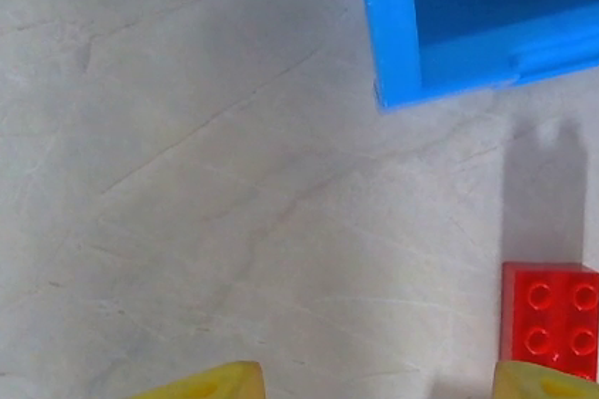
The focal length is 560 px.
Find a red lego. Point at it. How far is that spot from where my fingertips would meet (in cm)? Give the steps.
Where the fingertips would meet: pixel (378, 393), depth ≈ 9.3 cm
Red lego: pixel (550, 300), depth ≈ 19.5 cm
Ahead = object depth − fingertip depth = 19.5 − 9.3 = 10.2 cm
Right of the fingertips ≈ 6.1 cm
Down from the fingertips ≈ 0.6 cm
Distance = √(ahead² + right² + down²) = √(10.2² + 6.1² + 0.6²) = 11.9 cm
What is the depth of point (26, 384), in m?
0.215
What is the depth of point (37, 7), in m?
0.211
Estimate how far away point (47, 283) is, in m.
0.214
